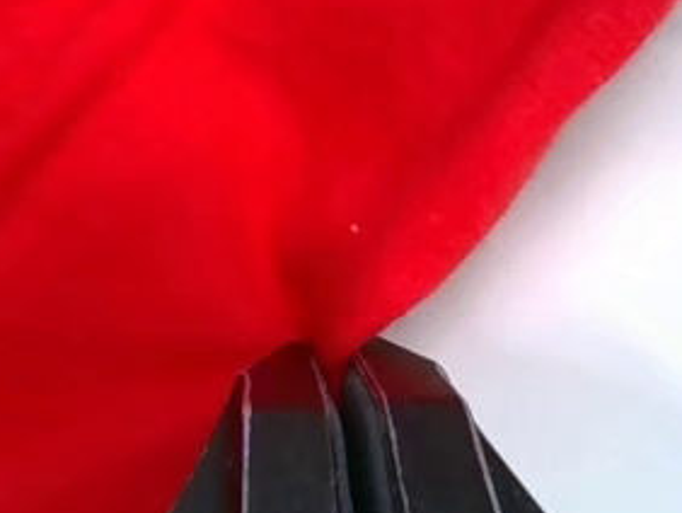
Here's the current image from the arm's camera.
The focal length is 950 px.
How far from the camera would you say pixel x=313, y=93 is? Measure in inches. 4.2
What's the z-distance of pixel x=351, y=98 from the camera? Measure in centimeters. 10.4
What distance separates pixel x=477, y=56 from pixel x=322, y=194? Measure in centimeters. 2.1
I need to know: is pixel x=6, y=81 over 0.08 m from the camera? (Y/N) Y.
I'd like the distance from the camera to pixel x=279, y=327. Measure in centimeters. 9.8
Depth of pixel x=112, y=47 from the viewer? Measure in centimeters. 12.0
